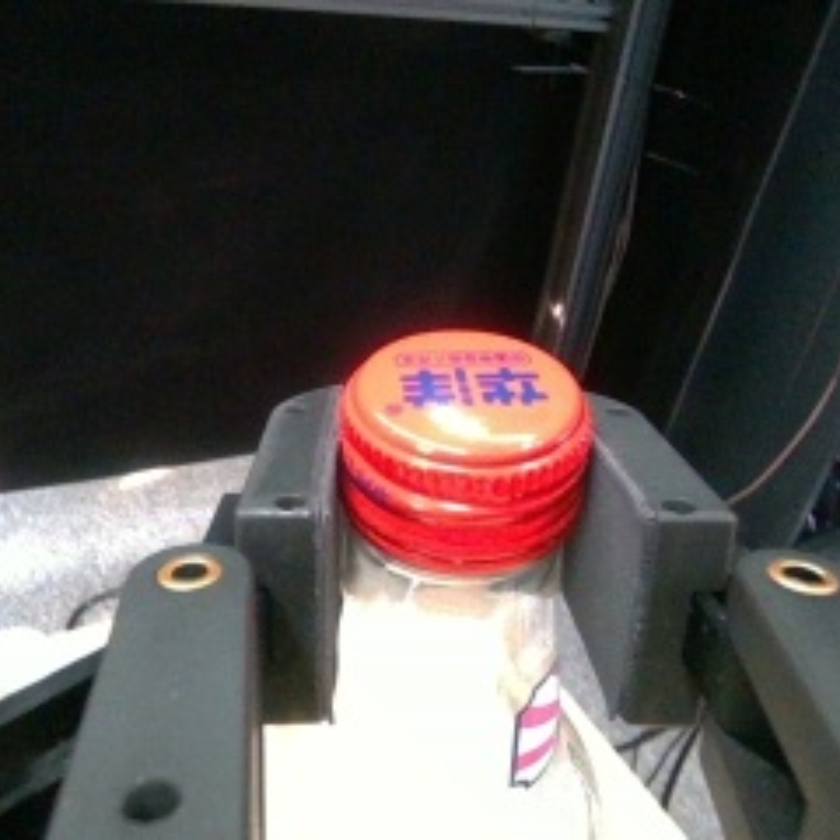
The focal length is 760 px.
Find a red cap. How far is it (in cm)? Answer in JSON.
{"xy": [463, 414], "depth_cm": 8.7}
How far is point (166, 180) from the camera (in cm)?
113.8
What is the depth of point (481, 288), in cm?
150.3
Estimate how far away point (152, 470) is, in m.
1.43
